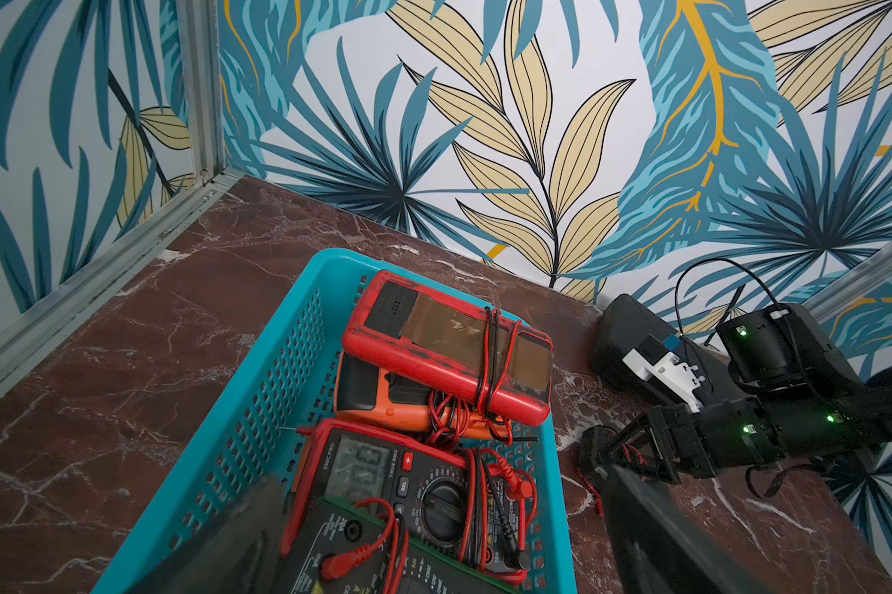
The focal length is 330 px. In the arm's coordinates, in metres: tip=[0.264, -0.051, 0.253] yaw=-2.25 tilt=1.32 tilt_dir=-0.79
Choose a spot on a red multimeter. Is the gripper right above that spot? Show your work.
Red multimeter: pixel (414, 331)
Where the gripper would land: (352, 569)
Offset right in the image ≈ 0.023 m
Offset up in the image ≈ 0.159 m
Image right, in the arm's axes = (cos(yaw), sin(yaw)) = (cos(-2.25), sin(-2.25)) = (-0.628, -0.778)
Image up, in the arm's axes = (-sin(yaw), cos(yaw)) = (0.778, -0.628)
Move = offset right × image right + offset up × image up = 0.023 × (-0.628, -0.778) + 0.159 × (0.778, -0.628) = (0.109, -0.118) m
New position = tip + move = (0.264, -0.051) + (0.109, -0.118) = (0.373, -0.169) m
Length of the move = √(0.109² + (-0.118)²) = 0.161 m
Lined up (within 0.02 m)? 0.161 ≥ 0.02, so no
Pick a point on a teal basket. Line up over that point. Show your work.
Teal basket: pixel (278, 393)
Where the gripper would land: (352, 569)
Offset right in the image ≈ -0.069 m
Offset up in the image ≈ 0.123 m
Image right, in the arm's axes = (cos(yaw), sin(yaw)) = (cos(-2.25), sin(-2.25)) = (-0.628, -0.778)
Image up, in the arm's axes = (-sin(yaw), cos(yaw)) = (0.778, -0.628)
Move = offset right × image right + offset up × image up = -0.069 × (-0.628, -0.778) + 0.123 × (0.778, -0.628) = (0.139, -0.024) m
New position = tip + move = (0.264, -0.051) + (0.139, -0.024) = (0.403, -0.075) m
Length of the move = √(0.139² + (-0.024)²) = 0.141 m
Lined up before moving (within 0.02 m)? 0.141 ≥ 0.02, so no
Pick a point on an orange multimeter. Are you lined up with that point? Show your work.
Orange multimeter: pixel (377, 397)
Where the gripper would land: (352, 569)
Offset right in the image ≈ 0.010 m
Offset up in the image ≈ 0.124 m
Image right, in the arm's axes = (cos(yaw), sin(yaw)) = (cos(-2.25), sin(-2.25)) = (-0.628, -0.778)
Image up, in the arm's axes = (-sin(yaw), cos(yaw)) = (0.778, -0.628)
Move = offset right × image right + offset up × image up = 0.010 × (-0.628, -0.778) + 0.124 × (0.778, -0.628) = (0.090, -0.086) m
New position = tip + move = (0.264, -0.051) + (0.090, -0.086) = (0.354, -0.137) m
Length of the move = √(0.090² + (-0.086)²) = 0.124 m
Lined up (within 0.02 m)? 0.124 ≥ 0.02, so no
